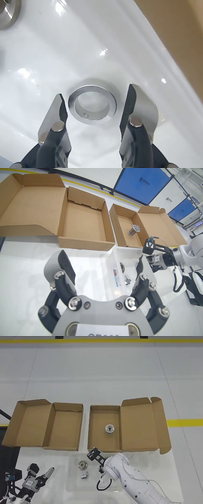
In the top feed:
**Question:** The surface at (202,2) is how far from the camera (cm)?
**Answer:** 9.8 centimeters

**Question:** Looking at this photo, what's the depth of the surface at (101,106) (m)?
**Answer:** 0.151 meters

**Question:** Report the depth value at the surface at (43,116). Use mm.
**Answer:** 165 millimeters

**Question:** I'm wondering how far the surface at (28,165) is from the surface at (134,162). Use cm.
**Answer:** 6.0 centimeters

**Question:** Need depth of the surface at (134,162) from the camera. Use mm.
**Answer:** 65 millimeters

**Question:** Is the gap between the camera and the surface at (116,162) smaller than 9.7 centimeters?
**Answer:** No

